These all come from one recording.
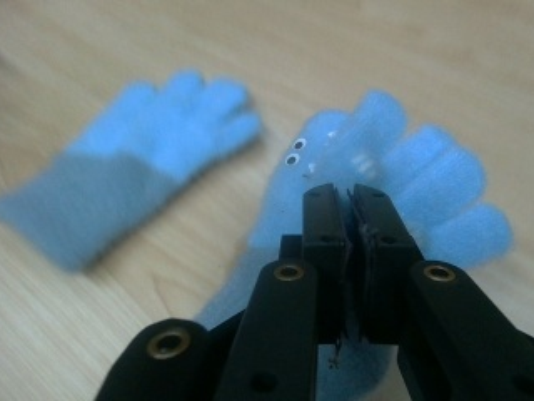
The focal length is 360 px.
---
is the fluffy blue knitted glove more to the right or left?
left
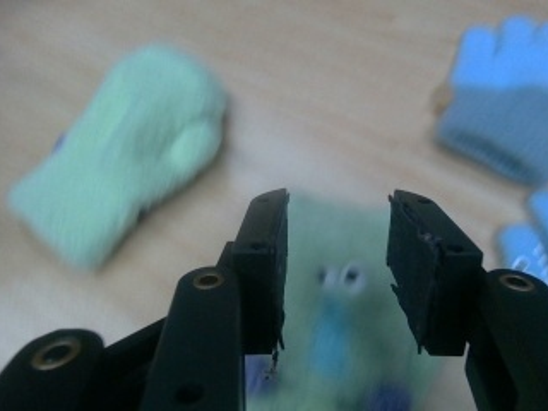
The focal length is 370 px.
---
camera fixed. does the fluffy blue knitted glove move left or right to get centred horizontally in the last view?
left
